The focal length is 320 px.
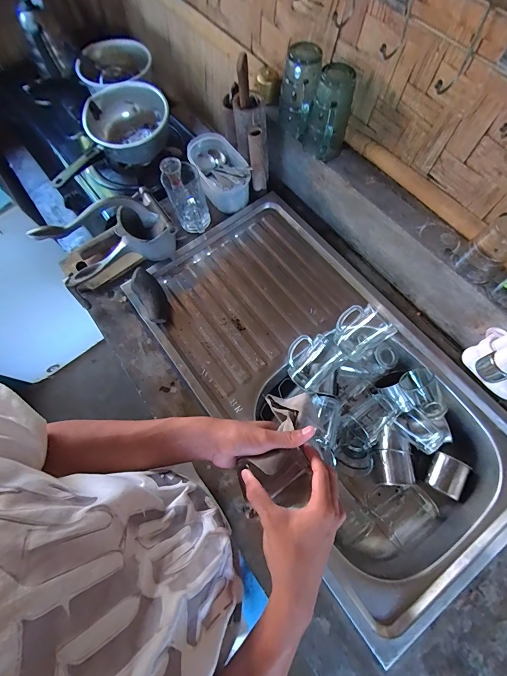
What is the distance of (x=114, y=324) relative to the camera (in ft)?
2.097

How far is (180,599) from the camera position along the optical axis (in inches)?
10.61

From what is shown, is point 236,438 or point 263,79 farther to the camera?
point 263,79

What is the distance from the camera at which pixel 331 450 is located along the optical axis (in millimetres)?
590

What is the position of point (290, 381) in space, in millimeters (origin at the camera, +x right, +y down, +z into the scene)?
(75, 90, 652)

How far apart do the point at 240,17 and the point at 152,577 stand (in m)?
0.955

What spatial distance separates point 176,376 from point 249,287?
233 millimetres

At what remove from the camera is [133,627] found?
23.4cm

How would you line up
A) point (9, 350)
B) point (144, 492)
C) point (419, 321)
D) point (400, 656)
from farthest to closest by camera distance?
point (9, 350)
point (419, 321)
point (400, 656)
point (144, 492)

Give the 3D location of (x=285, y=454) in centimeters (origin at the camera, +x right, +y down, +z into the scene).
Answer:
(4.1, 14.7, 40.2)

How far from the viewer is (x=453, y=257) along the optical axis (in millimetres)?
522

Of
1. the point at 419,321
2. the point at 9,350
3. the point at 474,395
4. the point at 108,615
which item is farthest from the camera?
the point at 9,350

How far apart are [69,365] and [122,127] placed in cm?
112.7

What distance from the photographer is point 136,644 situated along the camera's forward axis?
0.744ft

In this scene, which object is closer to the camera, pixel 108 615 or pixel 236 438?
pixel 108 615

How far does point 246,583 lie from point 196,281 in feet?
1.779

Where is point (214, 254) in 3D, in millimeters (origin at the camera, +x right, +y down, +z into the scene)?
(-86, -182, 695)

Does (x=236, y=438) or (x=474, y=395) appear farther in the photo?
(x=474, y=395)

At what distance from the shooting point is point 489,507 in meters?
0.498

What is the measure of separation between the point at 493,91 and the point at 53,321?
56.54 inches

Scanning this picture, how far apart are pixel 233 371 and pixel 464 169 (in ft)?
1.640

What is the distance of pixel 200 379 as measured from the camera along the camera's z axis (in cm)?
59.1

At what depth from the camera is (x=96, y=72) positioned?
88.2cm
